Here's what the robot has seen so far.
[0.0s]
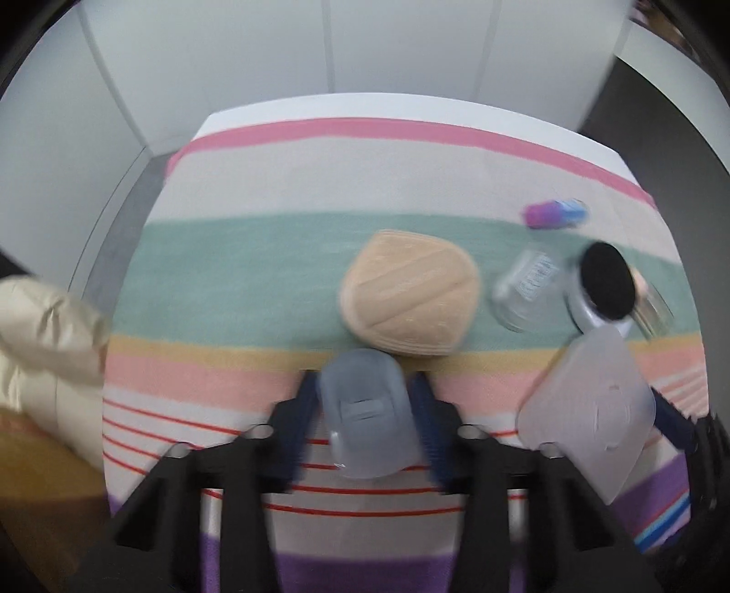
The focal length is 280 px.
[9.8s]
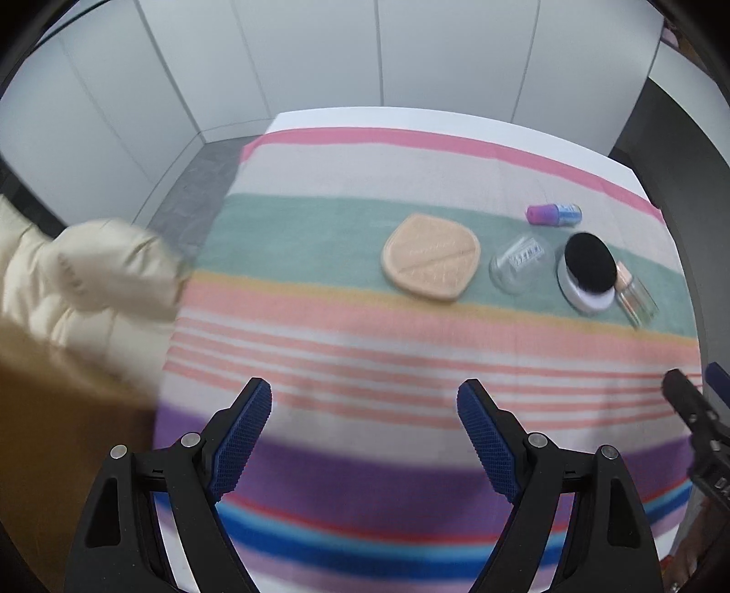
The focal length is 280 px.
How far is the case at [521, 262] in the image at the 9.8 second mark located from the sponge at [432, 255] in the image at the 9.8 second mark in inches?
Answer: I get 2.7 inches.
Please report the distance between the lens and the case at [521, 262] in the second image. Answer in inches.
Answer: Close to 7.0 inches.
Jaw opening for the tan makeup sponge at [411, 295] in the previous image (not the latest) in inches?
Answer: Something like 2.5 inches.
